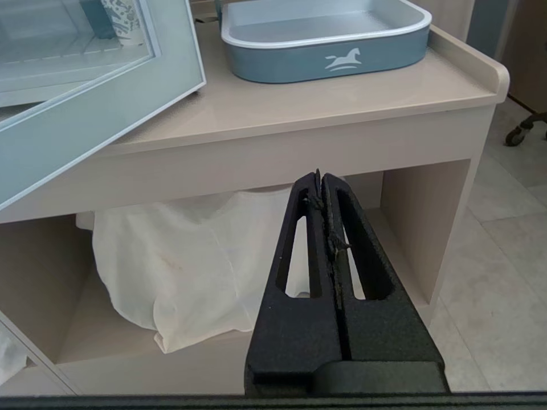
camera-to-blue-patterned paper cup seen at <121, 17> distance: 56.2 centimeters.
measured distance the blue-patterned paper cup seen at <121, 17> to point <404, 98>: 43.5 centimeters.
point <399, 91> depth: 50.7 centimeters.
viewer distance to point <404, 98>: 49.0 centimeters.
